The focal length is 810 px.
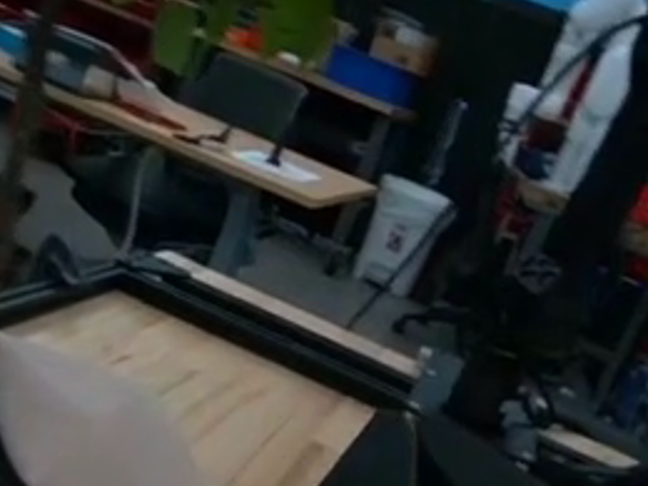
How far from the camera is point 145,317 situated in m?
0.799

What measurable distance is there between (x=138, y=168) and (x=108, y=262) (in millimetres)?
2567

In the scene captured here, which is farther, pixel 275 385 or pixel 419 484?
pixel 275 385

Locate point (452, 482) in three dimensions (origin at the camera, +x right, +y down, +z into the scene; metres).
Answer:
(0.014, 0.025, 0.083)

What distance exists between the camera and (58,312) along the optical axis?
2.382 feet

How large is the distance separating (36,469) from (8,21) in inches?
128.56

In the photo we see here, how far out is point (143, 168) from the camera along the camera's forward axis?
3.320 m

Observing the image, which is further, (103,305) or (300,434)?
(103,305)

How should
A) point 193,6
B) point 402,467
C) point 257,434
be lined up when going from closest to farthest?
point 402,467 → point 193,6 → point 257,434

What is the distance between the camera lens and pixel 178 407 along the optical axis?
0.637 m

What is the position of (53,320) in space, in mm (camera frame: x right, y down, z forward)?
(-238, 69, 711)

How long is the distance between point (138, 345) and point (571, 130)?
87.07 inches

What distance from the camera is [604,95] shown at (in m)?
2.595

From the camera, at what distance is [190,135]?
9.740 ft

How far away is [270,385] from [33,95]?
1.565ft

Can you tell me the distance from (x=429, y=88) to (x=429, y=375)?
3479 mm

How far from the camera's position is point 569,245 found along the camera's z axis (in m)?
0.681

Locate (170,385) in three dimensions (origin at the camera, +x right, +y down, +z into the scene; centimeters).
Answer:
(-12.9, 12.0, 67.2)

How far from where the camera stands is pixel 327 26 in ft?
1.046

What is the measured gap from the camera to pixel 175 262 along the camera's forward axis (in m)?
0.961

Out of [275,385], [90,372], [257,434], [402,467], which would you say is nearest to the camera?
[402,467]

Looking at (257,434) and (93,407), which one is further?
(257,434)

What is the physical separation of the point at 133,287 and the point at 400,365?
0.294 metres
